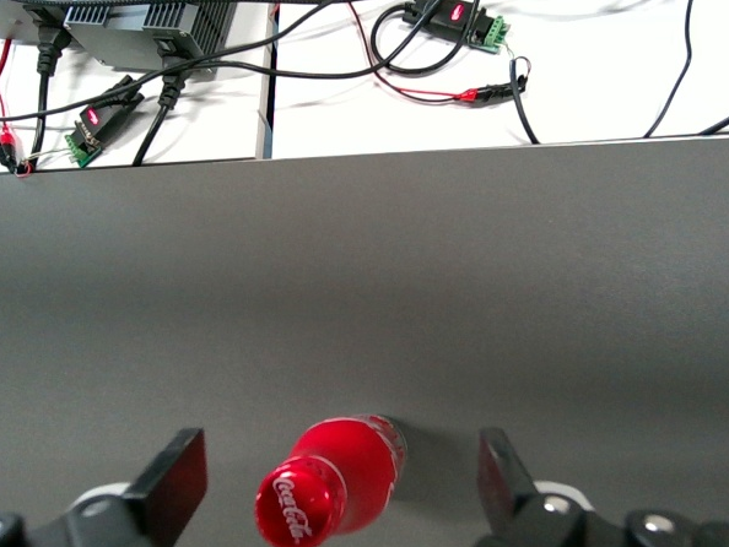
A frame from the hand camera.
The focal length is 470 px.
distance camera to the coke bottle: 17.3 cm.
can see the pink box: No.
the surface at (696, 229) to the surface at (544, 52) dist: 18.5 cm.
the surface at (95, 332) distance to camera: 36.7 cm.
